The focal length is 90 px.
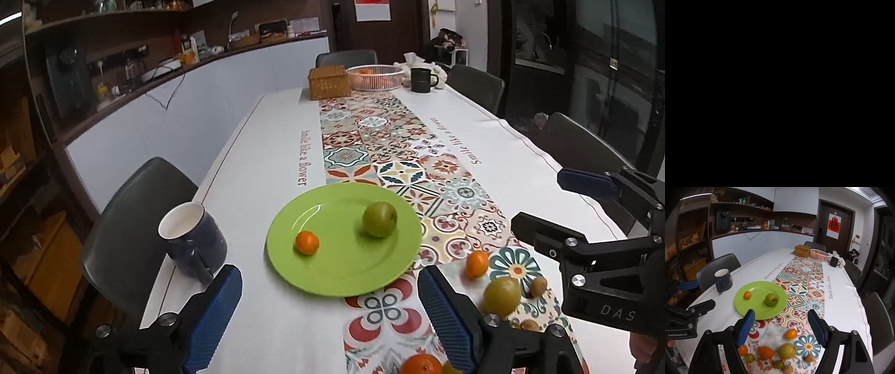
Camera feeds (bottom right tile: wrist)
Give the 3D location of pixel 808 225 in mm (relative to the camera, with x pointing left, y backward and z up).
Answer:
(-651, -1697, 1466)

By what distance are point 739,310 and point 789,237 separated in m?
1.950

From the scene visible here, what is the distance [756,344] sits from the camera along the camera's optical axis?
21.4 cm

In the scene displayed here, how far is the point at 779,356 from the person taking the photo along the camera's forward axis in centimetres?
19.0

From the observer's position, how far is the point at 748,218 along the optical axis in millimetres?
1337

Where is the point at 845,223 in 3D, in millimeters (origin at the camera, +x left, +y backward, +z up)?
(-1637, -1378, 1613)

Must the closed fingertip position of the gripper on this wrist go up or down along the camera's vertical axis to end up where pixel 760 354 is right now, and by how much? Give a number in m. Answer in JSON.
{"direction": "down", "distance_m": 0.137}

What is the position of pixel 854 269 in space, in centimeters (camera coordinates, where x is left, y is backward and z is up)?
(-72.6, -65.4, 17.1)

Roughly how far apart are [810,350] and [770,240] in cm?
192.7

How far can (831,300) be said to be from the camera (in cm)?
39.3

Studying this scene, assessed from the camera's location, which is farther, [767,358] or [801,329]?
[801,329]

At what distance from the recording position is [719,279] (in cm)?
33.2

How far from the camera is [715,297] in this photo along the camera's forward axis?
336 mm

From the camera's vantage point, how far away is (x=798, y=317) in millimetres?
310

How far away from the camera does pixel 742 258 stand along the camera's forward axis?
1182 millimetres

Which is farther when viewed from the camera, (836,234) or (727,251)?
(836,234)

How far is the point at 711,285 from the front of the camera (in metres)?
0.418

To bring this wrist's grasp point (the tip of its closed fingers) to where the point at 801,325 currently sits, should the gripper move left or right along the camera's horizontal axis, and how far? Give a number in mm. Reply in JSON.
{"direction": "right", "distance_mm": 68}

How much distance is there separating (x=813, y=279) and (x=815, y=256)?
46.6cm

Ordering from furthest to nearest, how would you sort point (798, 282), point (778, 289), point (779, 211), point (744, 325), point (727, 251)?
point (779, 211) → point (727, 251) → point (798, 282) → point (778, 289) → point (744, 325)

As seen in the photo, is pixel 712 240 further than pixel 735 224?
No

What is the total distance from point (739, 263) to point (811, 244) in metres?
1.141

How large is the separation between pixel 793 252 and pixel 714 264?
2.787ft

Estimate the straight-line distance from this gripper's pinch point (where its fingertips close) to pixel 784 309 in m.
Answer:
0.213

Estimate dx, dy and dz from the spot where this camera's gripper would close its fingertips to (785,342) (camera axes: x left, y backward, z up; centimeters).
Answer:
(-1.2, -9.9, -13.3)

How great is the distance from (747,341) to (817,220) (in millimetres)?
2376

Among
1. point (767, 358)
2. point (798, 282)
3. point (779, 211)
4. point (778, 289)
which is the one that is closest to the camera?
point (767, 358)
